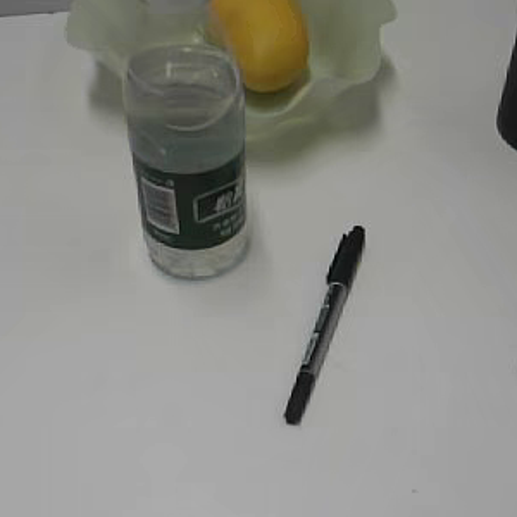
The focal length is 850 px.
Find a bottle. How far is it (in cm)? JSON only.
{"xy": [185, 90], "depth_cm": 39.0}
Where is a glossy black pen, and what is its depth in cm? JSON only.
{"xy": [345, 262], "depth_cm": 47.6}
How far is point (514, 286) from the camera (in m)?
0.48
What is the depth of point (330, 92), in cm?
53.7
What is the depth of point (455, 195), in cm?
52.9
